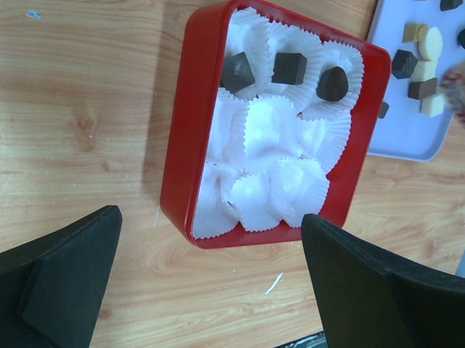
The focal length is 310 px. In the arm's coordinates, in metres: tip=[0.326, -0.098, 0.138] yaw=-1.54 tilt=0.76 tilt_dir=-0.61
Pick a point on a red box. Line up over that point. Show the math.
Red box: at (208, 21)
Spot straight below the gripper: (135, 159)
Error right in the image ≈ 0.042 m
Error up in the image ≈ 0.101 m
Image right, in the arm's axes = (cos(yaw), sin(yaw)) = (cos(-1.54), sin(-1.54)) = (0.031, -1.000)
Image up, in the arm's axes = (-sin(yaw), cos(yaw)) = (1.000, 0.031)
Move = error right × image right + error up × image up = 0.042 × (0.031, -1.000) + 0.101 × (1.000, 0.031) = (0.102, -0.039) m
Target = tip + move = (0.326, -0.098) + (0.102, -0.039) = (0.428, -0.137) m
Distance to move = √(0.102² + (-0.039)²) = 0.109 m
Lined up before the move (within 0.02 m)? 0.109 ≥ 0.02, so no
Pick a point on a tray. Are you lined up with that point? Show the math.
Tray: at (410, 134)
Spot straight below the gripper: (135, 159)
Error right in the image ≈ 0.382 m
Error up in the image ≈ -0.002 m
Image right, in the arm's axes = (cos(yaw), sin(yaw)) = (cos(-1.54), sin(-1.54)) = (0.031, -1.000)
Image up, in the arm's axes = (-sin(yaw), cos(yaw)) = (1.000, 0.031)
Move = error right × image right + error up × image up = 0.382 × (0.031, -1.000) + (-0.002) × (1.000, 0.031) = (0.010, -0.382) m
Target = tip + move = (0.326, -0.098) + (0.010, -0.382) = (0.336, -0.480) m
Distance to move = √(0.010² + (-0.382)²) = 0.382 m
Lined up (within 0.02 m)? 0.382 ≥ 0.02, so no
